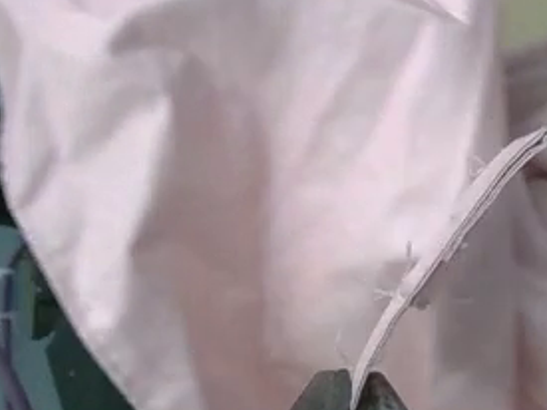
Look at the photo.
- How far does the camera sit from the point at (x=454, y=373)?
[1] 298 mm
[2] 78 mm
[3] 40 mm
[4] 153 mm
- 4
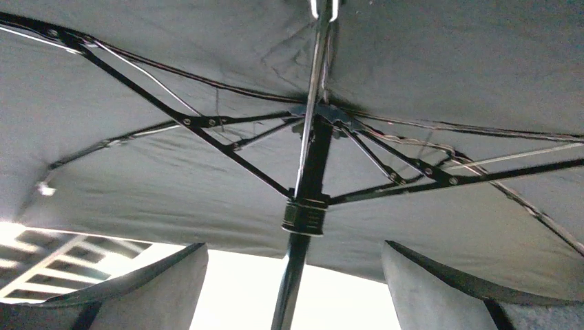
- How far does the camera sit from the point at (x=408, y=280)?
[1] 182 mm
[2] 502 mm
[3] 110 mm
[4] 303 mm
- 3
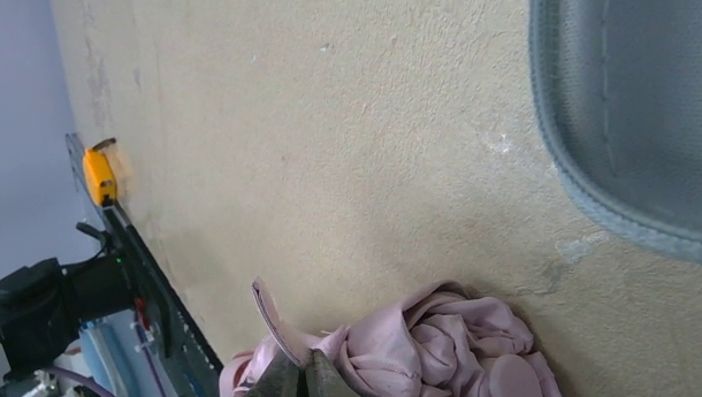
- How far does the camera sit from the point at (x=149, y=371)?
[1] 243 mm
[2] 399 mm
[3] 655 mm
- 3
